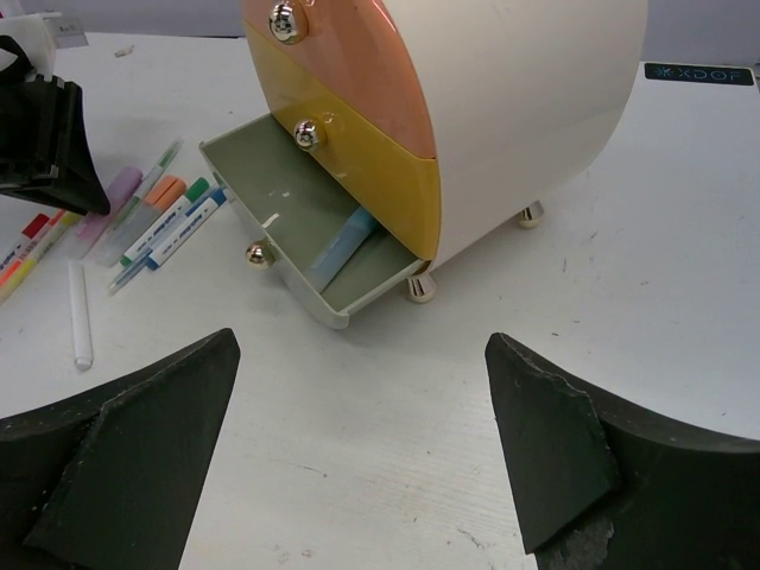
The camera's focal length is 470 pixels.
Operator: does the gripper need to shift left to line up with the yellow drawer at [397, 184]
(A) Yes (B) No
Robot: (B)
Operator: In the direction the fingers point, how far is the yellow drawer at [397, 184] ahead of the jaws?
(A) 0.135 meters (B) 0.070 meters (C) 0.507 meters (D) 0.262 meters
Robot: (A)
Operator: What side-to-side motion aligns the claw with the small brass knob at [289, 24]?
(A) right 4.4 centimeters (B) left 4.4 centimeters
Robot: (B)
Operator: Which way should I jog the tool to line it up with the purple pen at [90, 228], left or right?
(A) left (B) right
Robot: (A)
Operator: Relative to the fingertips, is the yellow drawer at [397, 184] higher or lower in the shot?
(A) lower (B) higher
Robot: (B)
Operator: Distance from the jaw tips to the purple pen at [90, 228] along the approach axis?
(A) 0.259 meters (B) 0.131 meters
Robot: (A)
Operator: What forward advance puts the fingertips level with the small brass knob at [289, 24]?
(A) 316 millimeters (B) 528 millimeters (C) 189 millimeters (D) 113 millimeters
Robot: (C)
